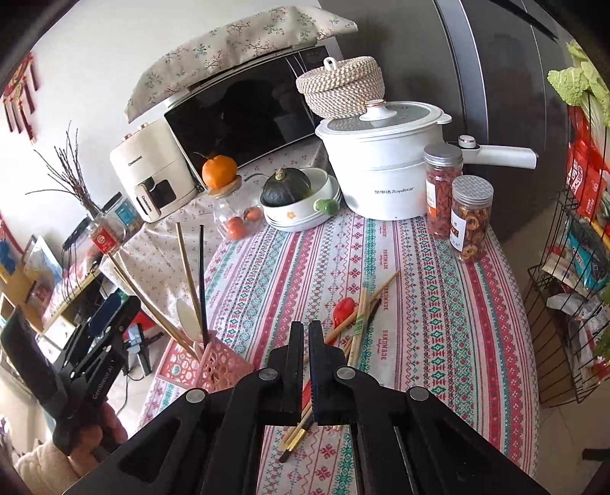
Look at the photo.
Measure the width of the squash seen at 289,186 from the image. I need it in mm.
96 mm.
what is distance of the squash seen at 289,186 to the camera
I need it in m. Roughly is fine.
0.43 m.
